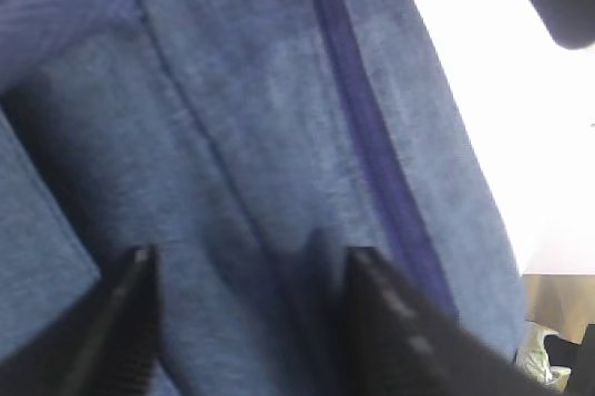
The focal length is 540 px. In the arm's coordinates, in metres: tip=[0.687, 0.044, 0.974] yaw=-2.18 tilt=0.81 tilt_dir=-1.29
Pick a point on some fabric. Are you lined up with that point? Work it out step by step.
Fabric: pixel (185, 131)
Going straight down, the gripper lands at: (252, 304)
Offset right in the picture ≈ -0.022 m
Offset up in the picture ≈ 0.035 m
Picture right, in the arm's axes = (cos(yaw), sin(yaw)) = (cos(-2.18), sin(-2.18)) = (-0.572, -0.820)
Picture up, in the arm's axes = (-sin(yaw), cos(yaw)) = (0.820, -0.572)
Move = offset right * picture right + offset up * picture up = -0.022 * (-0.572, -0.820) + 0.035 * (0.820, -0.572) = (0.041, -0.002) m
Target = tip + move = (0.687, 0.044) + (0.041, -0.002) = (0.728, 0.042) m
Length of the move = sqrt(0.041^2 + (-0.002)^2) = 0.041 m
Lined up (within 0.02 m)? 0.041 >= 0.02, so no
